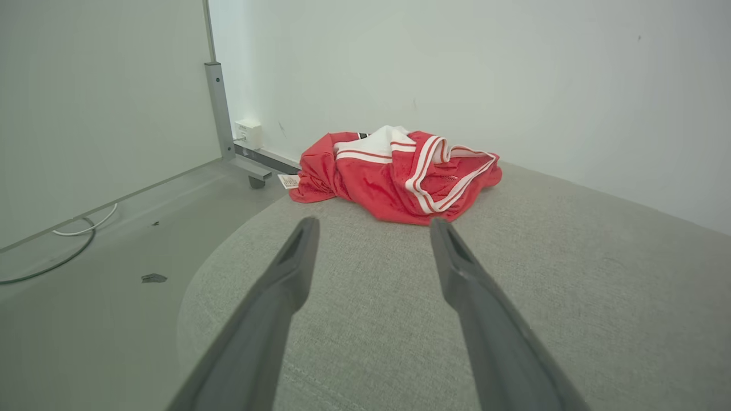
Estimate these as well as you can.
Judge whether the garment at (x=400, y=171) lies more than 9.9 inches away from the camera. Yes.
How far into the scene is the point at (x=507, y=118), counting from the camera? 25.3 inches.
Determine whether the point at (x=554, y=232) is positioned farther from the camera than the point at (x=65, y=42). No.
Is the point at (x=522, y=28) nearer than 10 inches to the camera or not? No.
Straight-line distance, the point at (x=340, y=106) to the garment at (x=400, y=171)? 22.7 inches.
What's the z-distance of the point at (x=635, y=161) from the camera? 22.3 inches.
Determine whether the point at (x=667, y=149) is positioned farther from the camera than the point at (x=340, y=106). No.
